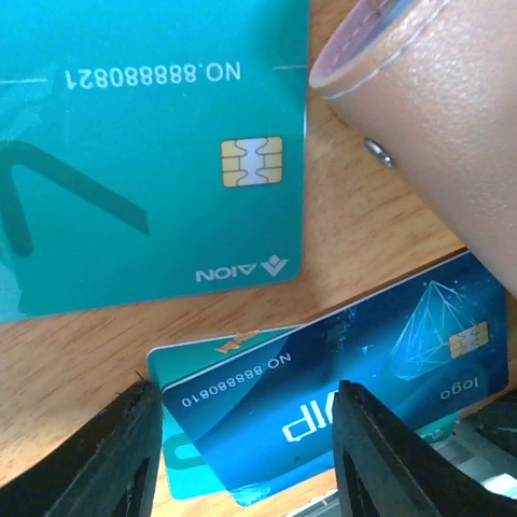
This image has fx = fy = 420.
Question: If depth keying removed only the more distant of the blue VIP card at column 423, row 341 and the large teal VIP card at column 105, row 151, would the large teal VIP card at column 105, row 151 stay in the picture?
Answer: yes

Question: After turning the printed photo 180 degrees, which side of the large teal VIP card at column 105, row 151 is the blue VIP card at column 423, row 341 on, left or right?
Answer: left

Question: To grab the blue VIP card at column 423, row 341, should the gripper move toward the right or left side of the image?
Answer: right

